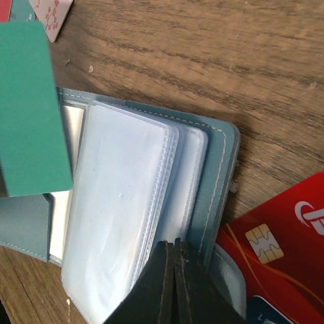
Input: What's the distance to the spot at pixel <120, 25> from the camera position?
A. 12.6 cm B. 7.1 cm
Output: A
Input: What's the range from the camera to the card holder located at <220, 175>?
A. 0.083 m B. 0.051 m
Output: A
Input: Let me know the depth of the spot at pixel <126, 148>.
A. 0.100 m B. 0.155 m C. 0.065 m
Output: A
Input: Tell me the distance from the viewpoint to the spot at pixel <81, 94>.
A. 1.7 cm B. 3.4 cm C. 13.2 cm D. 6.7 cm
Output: C
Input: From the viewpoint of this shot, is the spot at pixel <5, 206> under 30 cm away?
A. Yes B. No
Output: A
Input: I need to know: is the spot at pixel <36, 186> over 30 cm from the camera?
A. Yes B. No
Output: B
